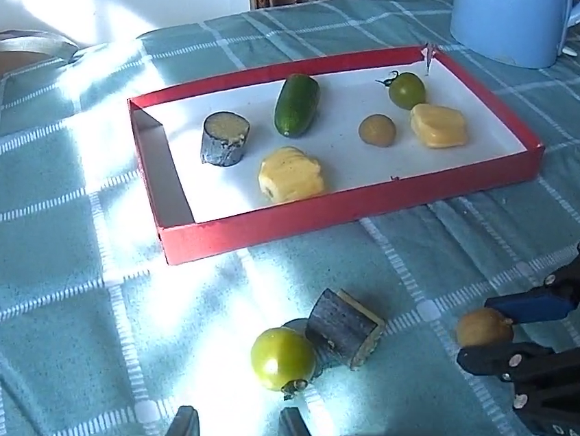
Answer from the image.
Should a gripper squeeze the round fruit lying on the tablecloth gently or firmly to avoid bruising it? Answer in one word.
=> Gently
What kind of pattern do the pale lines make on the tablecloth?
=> A checked grid
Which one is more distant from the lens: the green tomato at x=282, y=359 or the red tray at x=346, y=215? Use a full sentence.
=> Of the pair the green tomato at x=282, y=359 and the red tray at x=346, y=215, the one farther out is the red tray.
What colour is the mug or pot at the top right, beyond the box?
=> Light blue
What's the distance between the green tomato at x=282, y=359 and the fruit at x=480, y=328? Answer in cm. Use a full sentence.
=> A straight line from the green tomato at x=282, y=359 to the fruit at x=480, y=328 would be 10.7 cm long.
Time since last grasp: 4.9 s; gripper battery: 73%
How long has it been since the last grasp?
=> 4.9 s
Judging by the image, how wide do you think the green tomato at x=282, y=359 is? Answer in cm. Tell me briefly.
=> Edge to edge, the green tomato at x=282, y=359 spans 3.6 cm.
